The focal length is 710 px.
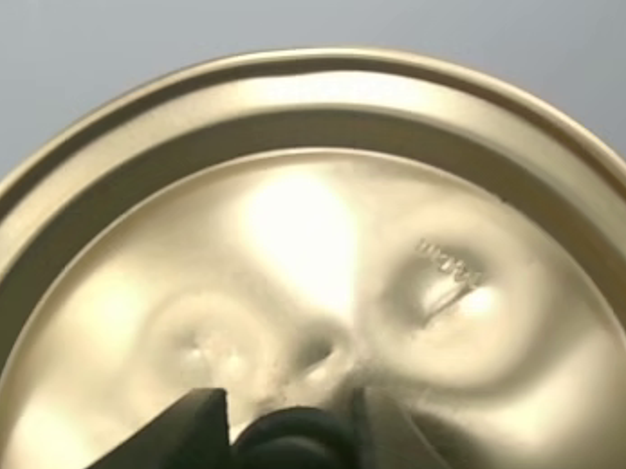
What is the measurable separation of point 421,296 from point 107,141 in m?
0.07

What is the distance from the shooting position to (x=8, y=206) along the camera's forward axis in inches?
5.82

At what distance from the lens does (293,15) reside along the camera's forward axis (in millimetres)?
441

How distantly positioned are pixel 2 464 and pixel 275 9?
0.35m

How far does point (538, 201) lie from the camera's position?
13.6cm

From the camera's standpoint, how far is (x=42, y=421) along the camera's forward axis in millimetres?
148

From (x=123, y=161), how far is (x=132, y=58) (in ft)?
0.98

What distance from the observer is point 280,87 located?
0.14 meters

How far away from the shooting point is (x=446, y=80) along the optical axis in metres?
0.14

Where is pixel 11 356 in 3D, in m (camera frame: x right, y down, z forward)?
(-0.063, 0.026, 0.152)

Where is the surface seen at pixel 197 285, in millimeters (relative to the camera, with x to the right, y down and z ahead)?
(-24, 11, 147)

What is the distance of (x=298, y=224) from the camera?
0.15 metres

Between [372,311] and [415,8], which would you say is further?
[415,8]

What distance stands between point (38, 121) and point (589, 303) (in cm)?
36.4

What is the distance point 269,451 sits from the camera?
112 mm

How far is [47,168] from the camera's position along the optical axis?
0.486ft

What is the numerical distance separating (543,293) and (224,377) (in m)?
0.07

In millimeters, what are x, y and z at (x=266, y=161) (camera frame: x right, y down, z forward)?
(-10, -15, 150)

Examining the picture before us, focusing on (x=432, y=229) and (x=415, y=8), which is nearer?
(x=432, y=229)

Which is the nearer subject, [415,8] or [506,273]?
[506,273]

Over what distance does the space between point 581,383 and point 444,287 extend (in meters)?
0.03
